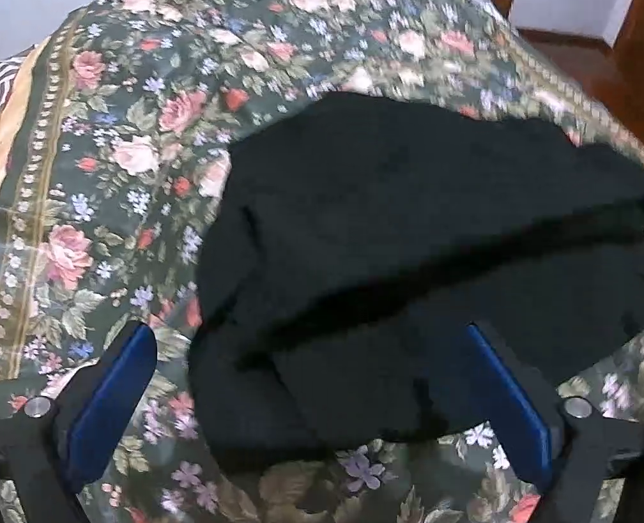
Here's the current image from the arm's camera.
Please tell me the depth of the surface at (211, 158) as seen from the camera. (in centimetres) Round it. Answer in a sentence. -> The depth of the surface at (211, 158) is 31 cm.
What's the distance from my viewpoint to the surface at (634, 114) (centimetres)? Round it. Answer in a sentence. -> Measured from the camera, the surface at (634, 114) is 133 cm away.
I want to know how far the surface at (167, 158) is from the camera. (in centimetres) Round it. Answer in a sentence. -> Measured from the camera, the surface at (167, 158) is 37 cm away.
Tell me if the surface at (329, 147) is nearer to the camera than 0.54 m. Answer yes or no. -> Yes
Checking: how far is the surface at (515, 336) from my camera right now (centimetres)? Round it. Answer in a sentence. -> Seen from the camera, the surface at (515, 336) lies at a depth of 18 cm.
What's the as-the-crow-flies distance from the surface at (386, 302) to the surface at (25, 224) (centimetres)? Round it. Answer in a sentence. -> From the surface at (386, 302) to the surface at (25, 224) it is 32 cm.
